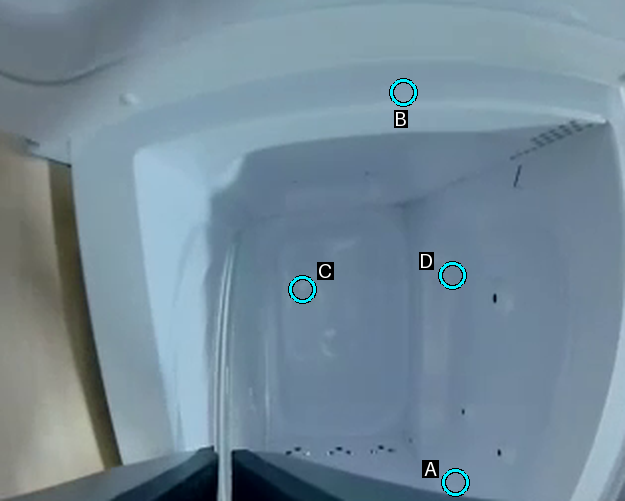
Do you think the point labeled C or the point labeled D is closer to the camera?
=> Looking at the point labeled C and the point labeled D, the camera sits closer to the point labeled D.
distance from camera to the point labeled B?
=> The z-distance from the camera to the point labeled B is 0.088m.
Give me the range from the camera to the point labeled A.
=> The point labeled A lies at roughly 0.225m from the camera.
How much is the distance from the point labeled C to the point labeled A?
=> distance from the point labeled C to the point labeled A is roughly 0.247m
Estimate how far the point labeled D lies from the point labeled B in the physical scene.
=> Between the point labeled B and the point labeled D, the distance is 0.224m.
